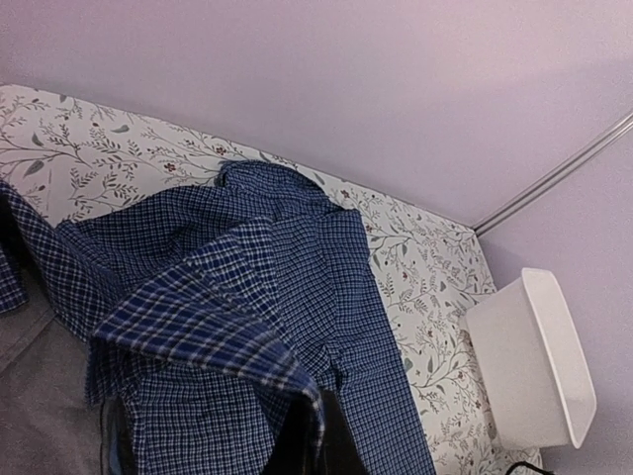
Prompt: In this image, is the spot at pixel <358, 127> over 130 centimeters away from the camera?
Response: no

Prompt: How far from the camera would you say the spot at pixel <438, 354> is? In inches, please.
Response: about 21 inches

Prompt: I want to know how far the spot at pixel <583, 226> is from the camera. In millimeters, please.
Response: about 673 millimeters

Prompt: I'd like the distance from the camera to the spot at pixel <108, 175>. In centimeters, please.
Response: about 35 centimeters

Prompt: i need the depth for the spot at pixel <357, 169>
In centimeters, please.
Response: about 63 centimeters

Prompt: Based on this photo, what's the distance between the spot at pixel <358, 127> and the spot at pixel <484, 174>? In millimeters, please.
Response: about 366 millimeters

